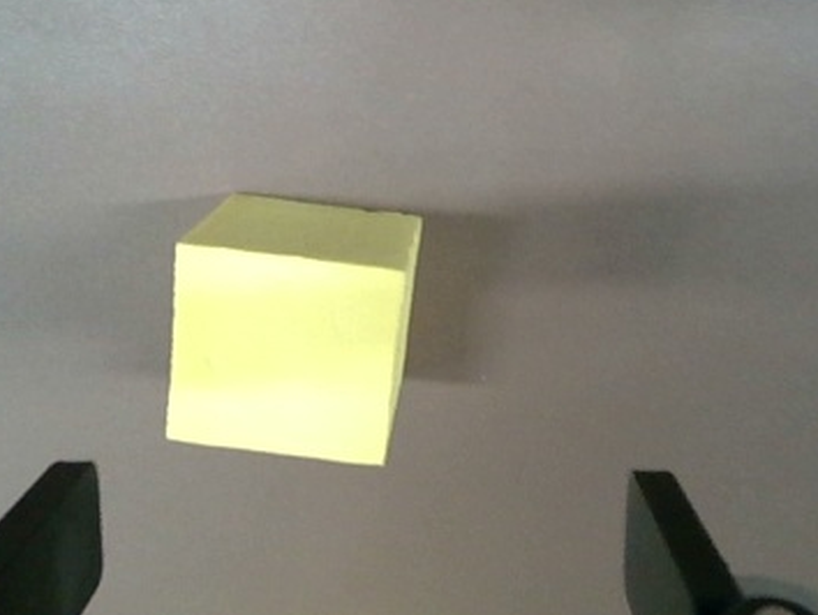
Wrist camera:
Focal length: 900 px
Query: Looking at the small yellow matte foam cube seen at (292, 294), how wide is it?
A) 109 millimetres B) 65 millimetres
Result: B
